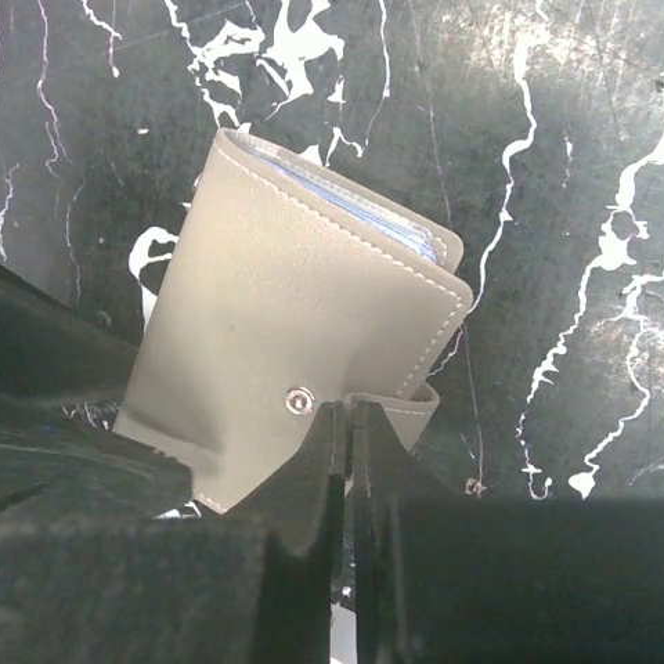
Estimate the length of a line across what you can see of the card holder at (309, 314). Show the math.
Actual size: about 8.3 cm
Edges: (157, 295), (437, 397)
Apparent size = sqrt((437 - 157)^2 + (397 - 295)^2) = 298 px
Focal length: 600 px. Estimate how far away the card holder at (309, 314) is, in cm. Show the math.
Depth = focal length * actual size / apparent size = 600 * 8.3 / 298 = 16.7 cm
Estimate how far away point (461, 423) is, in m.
0.182
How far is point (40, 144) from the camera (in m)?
0.187
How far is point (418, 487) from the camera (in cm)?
8.8
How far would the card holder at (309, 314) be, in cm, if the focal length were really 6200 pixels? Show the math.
Depth = focal length * actual size / apparent size = 6200 * 8.3 / 298 = 172.7 cm
